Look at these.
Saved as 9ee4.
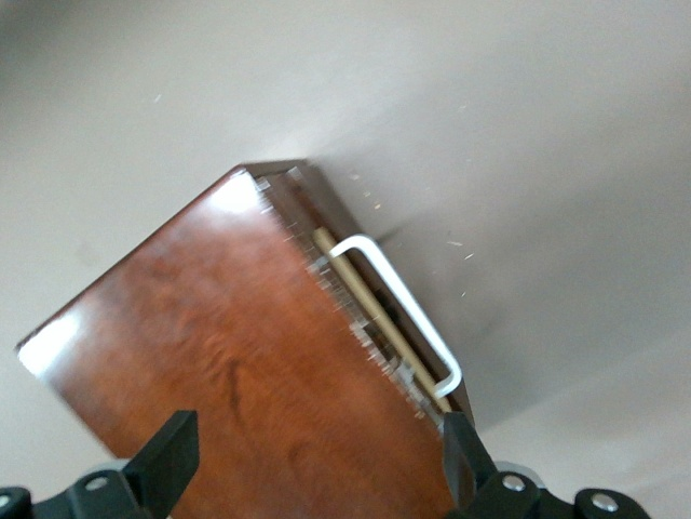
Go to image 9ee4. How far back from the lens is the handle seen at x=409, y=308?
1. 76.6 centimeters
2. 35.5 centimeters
2.
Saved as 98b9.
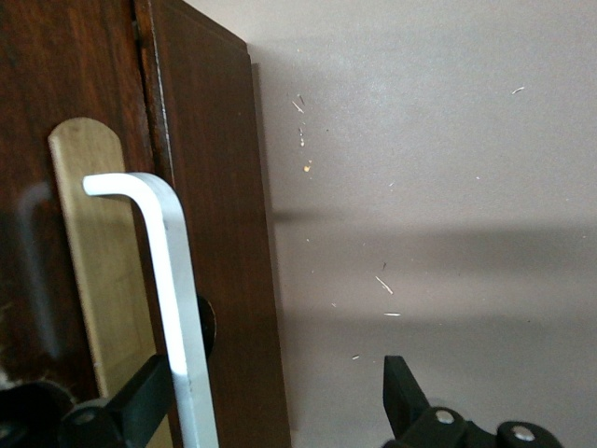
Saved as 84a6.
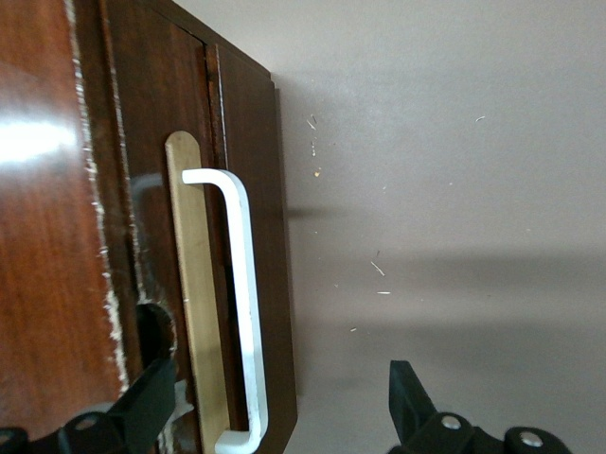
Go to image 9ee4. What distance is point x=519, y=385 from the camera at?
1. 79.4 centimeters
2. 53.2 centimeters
2.
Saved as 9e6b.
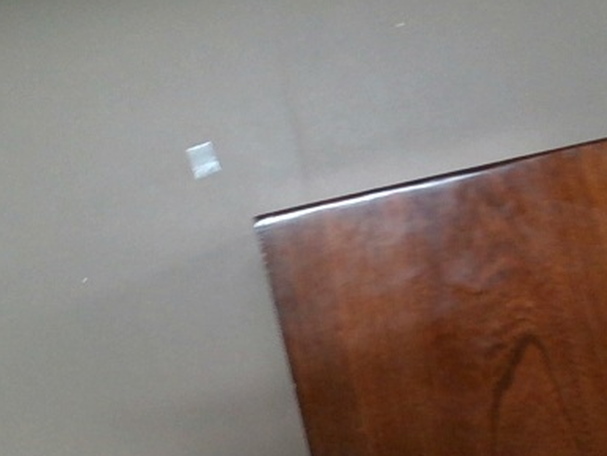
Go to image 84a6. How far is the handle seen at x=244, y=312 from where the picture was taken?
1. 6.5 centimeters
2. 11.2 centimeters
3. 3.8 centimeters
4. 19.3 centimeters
4.
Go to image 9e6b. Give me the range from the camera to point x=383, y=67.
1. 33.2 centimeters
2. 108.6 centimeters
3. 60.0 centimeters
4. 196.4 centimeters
3.
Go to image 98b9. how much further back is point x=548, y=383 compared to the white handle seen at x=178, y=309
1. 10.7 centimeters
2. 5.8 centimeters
1.
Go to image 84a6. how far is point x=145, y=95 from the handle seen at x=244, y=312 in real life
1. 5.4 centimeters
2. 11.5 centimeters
2.
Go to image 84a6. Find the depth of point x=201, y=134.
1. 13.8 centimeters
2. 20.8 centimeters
2.
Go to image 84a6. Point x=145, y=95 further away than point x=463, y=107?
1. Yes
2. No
2.
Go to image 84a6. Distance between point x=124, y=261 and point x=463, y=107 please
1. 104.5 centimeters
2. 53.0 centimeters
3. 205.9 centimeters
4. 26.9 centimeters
4.
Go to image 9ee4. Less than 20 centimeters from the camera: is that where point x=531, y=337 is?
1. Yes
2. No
2.
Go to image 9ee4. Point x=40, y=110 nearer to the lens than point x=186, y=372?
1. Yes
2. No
2.
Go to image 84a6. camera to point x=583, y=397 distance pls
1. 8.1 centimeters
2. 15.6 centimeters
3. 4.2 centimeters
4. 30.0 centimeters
4.
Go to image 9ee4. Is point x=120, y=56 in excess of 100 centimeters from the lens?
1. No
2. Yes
1.
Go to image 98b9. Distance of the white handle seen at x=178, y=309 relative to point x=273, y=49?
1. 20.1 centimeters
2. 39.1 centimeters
1.
